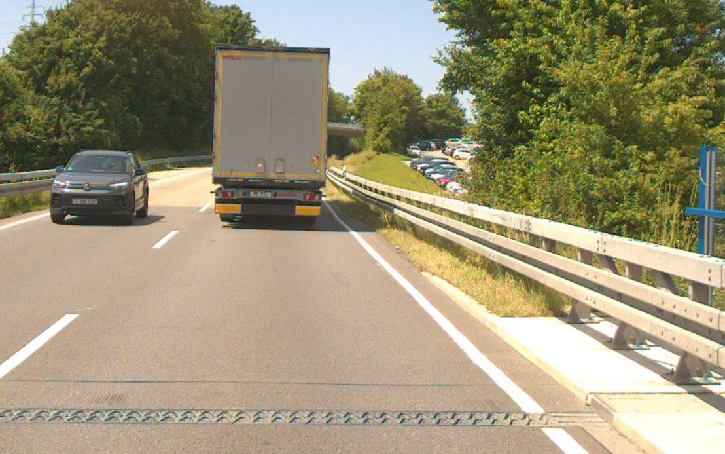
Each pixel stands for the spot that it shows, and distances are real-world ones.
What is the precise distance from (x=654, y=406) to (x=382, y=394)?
1.72m

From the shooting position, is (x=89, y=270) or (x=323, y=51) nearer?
(x=89, y=270)

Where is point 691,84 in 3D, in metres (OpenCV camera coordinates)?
(7.99, -3.31, 26.03)

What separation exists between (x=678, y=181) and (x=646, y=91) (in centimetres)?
272

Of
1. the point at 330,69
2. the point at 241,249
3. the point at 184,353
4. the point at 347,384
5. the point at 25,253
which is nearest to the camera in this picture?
the point at 347,384

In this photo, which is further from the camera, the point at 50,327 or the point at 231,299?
the point at 231,299

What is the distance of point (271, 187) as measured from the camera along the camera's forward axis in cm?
2630

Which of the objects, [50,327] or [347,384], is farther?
[50,327]

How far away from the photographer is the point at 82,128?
222ft

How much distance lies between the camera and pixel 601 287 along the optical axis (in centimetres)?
866

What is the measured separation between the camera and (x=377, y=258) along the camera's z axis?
16.8 meters

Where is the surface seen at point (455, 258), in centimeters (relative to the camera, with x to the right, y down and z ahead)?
(131, 42, 1510)

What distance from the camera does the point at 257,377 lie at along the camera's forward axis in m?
7.38

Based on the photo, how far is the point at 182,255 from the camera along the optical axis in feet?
55.0

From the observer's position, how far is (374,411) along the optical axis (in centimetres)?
645

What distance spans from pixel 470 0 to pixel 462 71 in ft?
13.8

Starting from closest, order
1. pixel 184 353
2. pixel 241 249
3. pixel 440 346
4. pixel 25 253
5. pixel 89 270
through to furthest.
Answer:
1. pixel 184 353
2. pixel 440 346
3. pixel 89 270
4. pixel 25 253
5. pixel 241 249

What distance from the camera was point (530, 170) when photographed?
25040mm

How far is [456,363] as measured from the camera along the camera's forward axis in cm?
816

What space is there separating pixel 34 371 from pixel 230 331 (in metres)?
2.23

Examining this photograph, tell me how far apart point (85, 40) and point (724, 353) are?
69614mm

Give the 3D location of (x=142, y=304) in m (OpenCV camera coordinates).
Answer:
(-2.30, 0.77, 10.97)

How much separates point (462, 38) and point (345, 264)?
19278 millimetres
